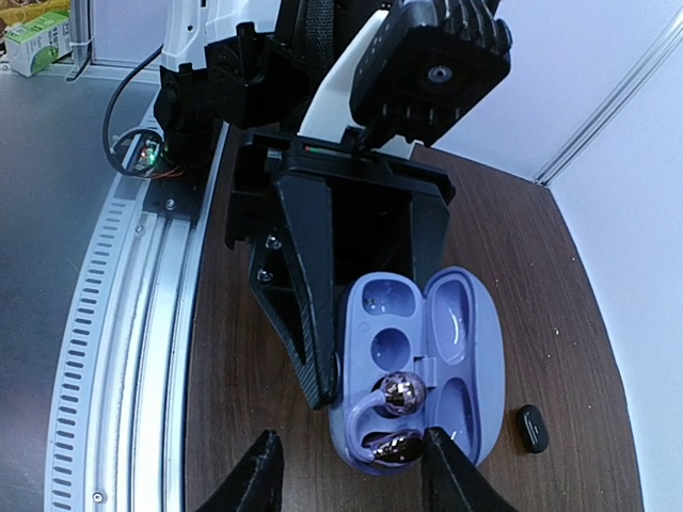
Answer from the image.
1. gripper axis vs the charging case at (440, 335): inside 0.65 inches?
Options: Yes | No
No
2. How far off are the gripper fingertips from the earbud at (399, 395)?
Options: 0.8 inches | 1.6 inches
0.8 inches
